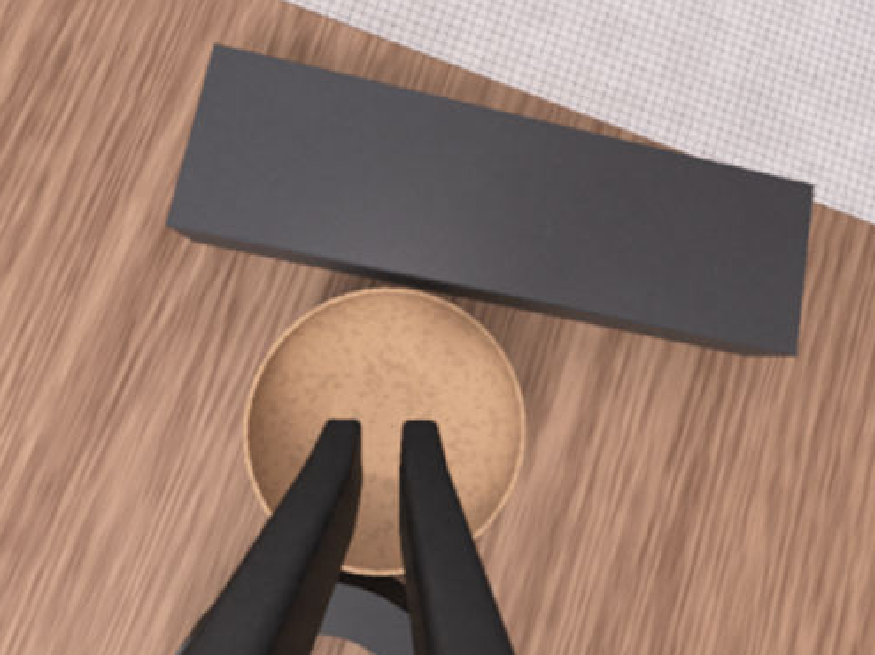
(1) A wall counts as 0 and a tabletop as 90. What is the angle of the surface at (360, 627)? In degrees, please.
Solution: 90°
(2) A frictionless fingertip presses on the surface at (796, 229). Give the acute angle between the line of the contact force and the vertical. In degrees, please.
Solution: 0°
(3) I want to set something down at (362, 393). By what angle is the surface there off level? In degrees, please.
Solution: 0°
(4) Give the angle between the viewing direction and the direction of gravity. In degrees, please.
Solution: 7°
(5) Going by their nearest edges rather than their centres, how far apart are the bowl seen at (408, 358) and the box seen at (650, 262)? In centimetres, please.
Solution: 0.5 cm
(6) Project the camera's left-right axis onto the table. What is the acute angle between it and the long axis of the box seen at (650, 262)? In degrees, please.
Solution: 11°
